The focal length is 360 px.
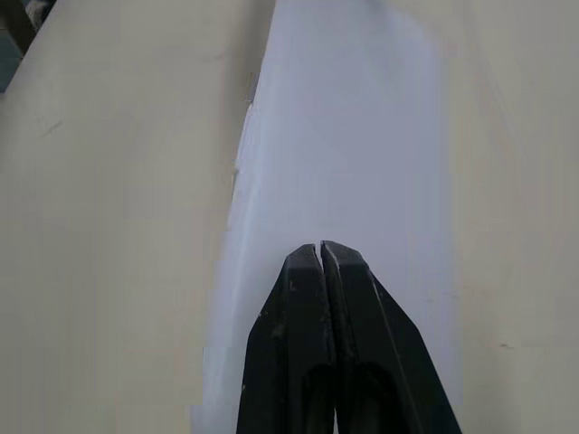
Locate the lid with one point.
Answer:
[352,136]

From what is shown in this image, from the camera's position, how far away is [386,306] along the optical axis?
67 millimetres

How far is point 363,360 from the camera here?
0.190ft

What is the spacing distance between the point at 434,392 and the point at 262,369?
27mm

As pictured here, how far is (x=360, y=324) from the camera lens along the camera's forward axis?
63 mm

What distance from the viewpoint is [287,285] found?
0.071 m

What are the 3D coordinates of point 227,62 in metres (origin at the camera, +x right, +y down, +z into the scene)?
(-0.034, -0.093, 0.214)

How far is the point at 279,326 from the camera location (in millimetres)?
65

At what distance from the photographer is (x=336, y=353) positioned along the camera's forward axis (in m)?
0.062

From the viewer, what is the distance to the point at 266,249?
0.328 feet

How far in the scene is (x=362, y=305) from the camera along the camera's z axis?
6.6 centimetres

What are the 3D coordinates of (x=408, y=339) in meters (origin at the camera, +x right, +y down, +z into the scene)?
(0.022, 0.021, 0.062)
